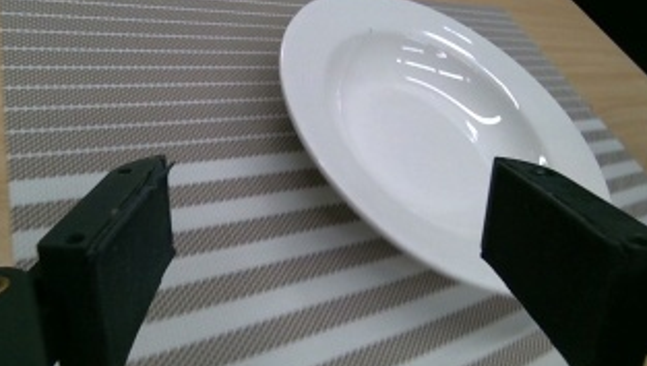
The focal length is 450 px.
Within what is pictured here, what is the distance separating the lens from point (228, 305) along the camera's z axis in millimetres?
180

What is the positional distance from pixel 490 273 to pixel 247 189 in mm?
116

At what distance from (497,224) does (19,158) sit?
0.180 m

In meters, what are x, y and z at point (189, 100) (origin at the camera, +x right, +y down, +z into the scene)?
(-0.071, -0.043, 0.229)

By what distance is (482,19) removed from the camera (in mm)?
438

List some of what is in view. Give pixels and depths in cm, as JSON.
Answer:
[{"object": "placemat", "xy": [141, 79], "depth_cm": 22.3}]

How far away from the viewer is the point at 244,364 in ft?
0.560

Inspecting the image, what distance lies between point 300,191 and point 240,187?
0.031m

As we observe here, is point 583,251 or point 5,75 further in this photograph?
point 5,75

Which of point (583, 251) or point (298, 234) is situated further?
point (298, 234)

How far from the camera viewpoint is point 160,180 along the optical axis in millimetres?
85

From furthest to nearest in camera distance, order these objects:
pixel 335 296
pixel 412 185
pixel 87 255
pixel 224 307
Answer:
pixel 412 185 → pixel 335 296 → pixel 224 307 → pixel 87 255

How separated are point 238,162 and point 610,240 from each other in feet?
0.573

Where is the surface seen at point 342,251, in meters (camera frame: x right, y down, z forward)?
(0.008, 0.032, 0.218)

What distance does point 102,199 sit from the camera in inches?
2.91

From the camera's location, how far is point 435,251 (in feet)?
0.646

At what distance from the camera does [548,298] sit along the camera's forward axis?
0.082 meters

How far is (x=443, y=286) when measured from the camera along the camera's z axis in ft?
0.765
